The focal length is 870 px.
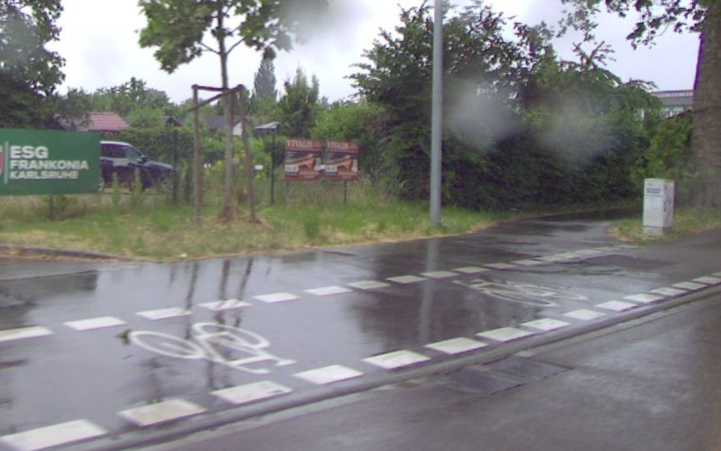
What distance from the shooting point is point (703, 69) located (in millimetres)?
21616

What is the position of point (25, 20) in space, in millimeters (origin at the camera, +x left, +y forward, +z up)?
(15142, 37303, 8921)

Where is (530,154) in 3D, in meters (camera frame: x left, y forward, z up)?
(-4.35, 24.42, 1.84)

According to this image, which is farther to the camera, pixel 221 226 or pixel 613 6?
pixel 613 6

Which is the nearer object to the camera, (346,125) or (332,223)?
(332,223)

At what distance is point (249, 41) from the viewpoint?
1269cm

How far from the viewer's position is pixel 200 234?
1202 centimetres

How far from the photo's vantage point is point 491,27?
23.2m

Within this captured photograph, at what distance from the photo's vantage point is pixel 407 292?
8987mm

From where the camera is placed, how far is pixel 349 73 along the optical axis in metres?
21.0

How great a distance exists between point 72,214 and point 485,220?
8635 mm

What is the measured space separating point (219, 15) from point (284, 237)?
11.3ft

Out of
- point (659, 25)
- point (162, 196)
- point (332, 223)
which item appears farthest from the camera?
point (659, 25)

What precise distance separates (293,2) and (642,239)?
733 cm

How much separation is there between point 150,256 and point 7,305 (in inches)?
147

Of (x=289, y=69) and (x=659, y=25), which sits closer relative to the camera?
(x=659, y=25)

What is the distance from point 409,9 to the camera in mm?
20815

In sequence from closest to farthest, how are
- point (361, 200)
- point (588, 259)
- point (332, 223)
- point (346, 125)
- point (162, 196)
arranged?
point (588, 259) < point (332, 223) < point (162, 196) < point (361, 200) < point (346, 125)

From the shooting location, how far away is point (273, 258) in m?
10.9

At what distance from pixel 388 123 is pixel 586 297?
14.3 meters

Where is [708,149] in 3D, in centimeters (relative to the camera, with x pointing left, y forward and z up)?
(-751, 2132, 169)

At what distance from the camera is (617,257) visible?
13172mm

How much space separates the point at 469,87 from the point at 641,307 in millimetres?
13492
